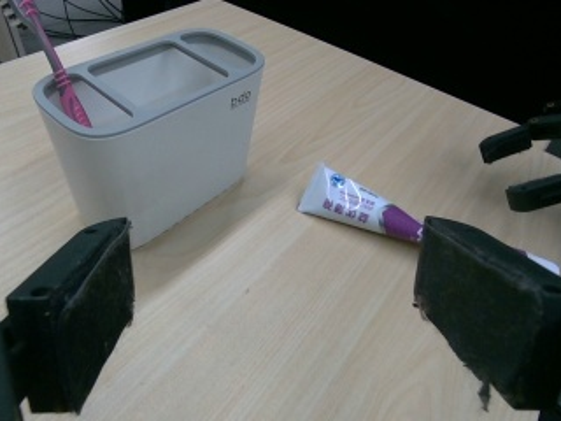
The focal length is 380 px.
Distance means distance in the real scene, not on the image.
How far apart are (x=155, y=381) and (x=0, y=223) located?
177 mm

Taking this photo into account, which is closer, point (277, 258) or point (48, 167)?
point (277, 258)

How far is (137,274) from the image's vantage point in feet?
0.88

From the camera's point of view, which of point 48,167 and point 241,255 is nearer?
point 241,255

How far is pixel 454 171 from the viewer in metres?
0.42

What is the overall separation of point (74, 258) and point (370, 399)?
8.69 inches

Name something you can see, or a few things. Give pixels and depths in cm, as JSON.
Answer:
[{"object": "pink toothbrush", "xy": [72, 102], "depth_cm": 22.5}, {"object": "grey three-slot holder", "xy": [156, 142], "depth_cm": 22.6}]

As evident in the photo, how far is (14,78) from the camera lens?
1.331 feet

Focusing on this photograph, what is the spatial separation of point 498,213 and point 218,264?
27.6 cm

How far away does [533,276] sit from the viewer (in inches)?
2.80

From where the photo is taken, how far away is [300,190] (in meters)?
0.36

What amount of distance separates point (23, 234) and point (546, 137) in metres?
0.45

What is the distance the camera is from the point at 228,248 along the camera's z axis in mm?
298

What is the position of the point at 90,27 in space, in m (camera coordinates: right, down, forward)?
(-0.960, -0.925, 1.825)

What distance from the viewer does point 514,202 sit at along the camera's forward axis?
12.51 inches

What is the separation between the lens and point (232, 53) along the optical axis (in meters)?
0.29

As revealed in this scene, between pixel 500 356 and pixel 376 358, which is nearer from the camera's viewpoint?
pixel 500 356

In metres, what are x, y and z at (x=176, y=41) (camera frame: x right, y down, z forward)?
(-0.078, -0.126, 0.276)
